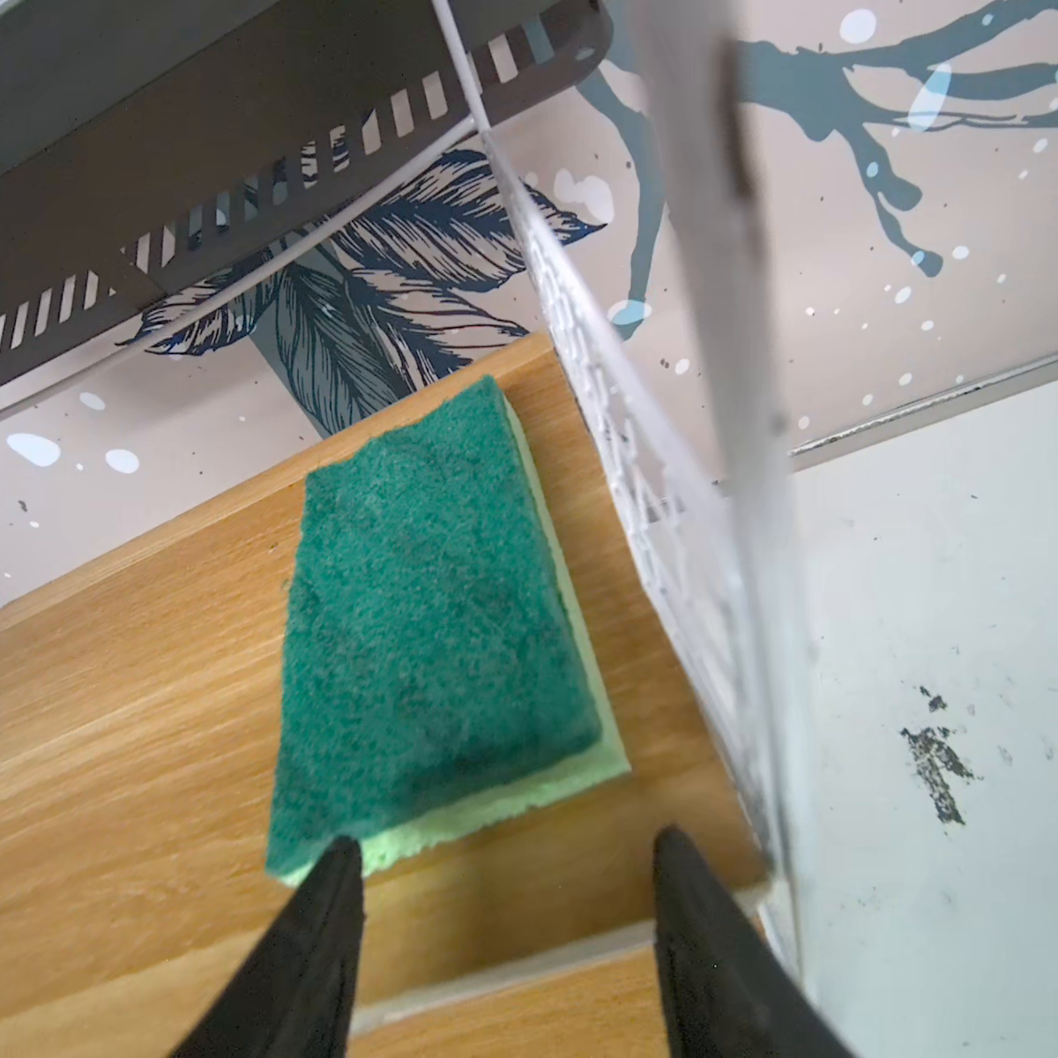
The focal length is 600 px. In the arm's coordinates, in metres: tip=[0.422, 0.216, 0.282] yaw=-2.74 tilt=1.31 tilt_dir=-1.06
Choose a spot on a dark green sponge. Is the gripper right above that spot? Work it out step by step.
Dark green sponge: pixel (434, 623)
Where the gripper would land: (538, 894)
Error right in the picture ~ -0.014 m
Error up in the picture ~ 0.045 m
Picture right, in the arm's axes = (cos(yaw), sin(yaw)) = (cos(-2.74), sin(-2.74)) = (-0.920, -0.391)
Picture up, in the arm's axes = (-sin(yaw), cos(yaw)) = (0.391, -0.920)
Move = error right * picture right + error up * picture up = -0.014 * (-0.920, -0.391) + 0.045 * (0.391, -0.920) = (0.030, -0.036) m
Goal = tip + move = (0.422, 0.216) + (0.030, -0.036) = (0.452, 0.180) m
Distance to move = sqrt(0.030**2 + (-0.036)**2) = 0.047 m
Lined up (within 0.02 m)? 0.047 >= 0.02, so no
